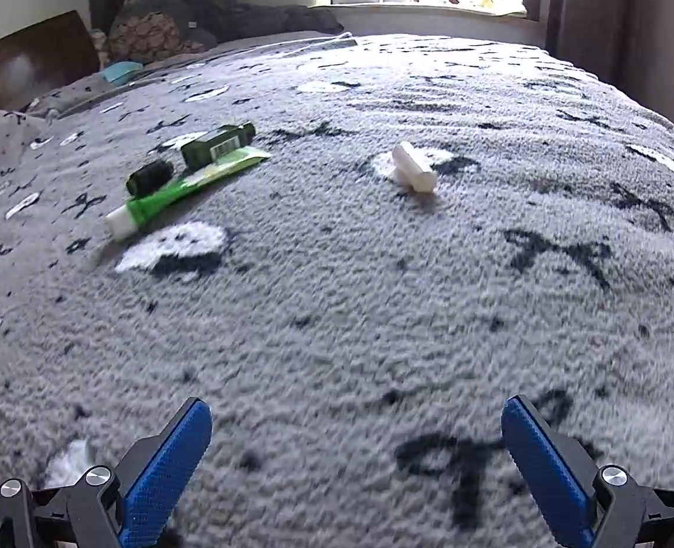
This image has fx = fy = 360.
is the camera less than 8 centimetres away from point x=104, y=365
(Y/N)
N
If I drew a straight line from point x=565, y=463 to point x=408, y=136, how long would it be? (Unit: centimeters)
approximately 32.9 centimetres
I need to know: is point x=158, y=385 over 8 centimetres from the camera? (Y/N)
Y
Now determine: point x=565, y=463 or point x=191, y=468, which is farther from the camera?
point x=191, y=468
